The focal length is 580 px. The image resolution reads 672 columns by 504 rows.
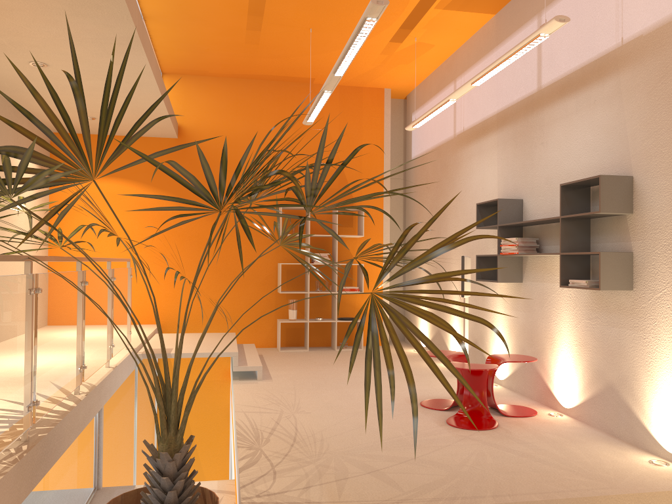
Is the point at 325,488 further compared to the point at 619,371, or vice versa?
the point at 619,371

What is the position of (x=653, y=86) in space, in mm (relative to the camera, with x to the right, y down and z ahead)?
(2094, -1087, 3832)

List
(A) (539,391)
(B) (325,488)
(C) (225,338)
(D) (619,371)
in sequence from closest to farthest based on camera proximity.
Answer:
(B) (325,488) → (D) (619,371) → (A) (539,391) → (C) (225,338)

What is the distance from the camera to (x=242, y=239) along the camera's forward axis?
8.30m

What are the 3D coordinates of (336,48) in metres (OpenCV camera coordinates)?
(0.00, -2.49, 7.14)

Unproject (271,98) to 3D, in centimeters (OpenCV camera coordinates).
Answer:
(-93, -222, 840)

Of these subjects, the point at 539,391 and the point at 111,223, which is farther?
the point at 111,223

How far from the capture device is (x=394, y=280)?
9.22 m

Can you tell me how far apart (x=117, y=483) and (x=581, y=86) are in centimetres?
518

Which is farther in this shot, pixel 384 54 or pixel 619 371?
pixel 384 54

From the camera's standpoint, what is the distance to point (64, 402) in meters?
3.59

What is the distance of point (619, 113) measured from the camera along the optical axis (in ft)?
13.7

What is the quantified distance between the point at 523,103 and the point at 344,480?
3.91 metres

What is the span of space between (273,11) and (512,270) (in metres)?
3.60

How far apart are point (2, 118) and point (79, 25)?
2614 millimetres

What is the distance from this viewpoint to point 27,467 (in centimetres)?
264

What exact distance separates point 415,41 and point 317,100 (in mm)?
1803

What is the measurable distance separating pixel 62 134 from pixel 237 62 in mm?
5809

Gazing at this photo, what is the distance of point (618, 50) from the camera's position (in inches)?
165

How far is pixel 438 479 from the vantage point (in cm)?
331

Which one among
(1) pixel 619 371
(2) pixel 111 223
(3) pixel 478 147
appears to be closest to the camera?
(1) pixel 619 371

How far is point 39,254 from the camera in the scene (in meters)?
7.46

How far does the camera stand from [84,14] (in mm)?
4070
